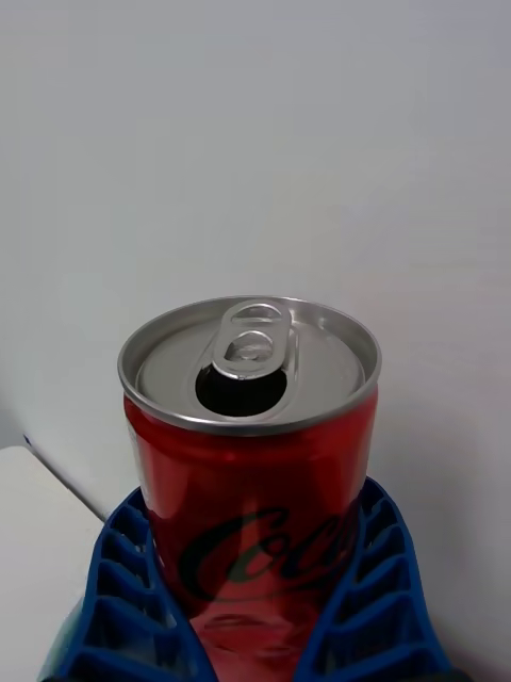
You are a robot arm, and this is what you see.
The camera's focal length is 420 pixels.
The distance from the camera to the spot at x=93, y=181 comes out to 25.9 cm.
The spot at x=374, y=1 sits 12.8 cm from the camera.
The estimated distance from the spot at x=93, y=91 to the spot at x=93, y=181 is 5.1 cm.
In this photo, of the spot at x=270, y=217 and the spot at x=93, y=91, the more distant one is the spot at x=93, y=91.
From the camera's viewpoint, the farther of the spot at x=178, y=212 and the spot at x=100, y=269 is the spot at x=100, y=269.
The spot at x=134, y=289 appears at a camera distance of 27.7 cm.
In the real scene, the spot at x=100, y=269 and the spot at x=134, y=289 are separated by 3.9 cm, point to point.
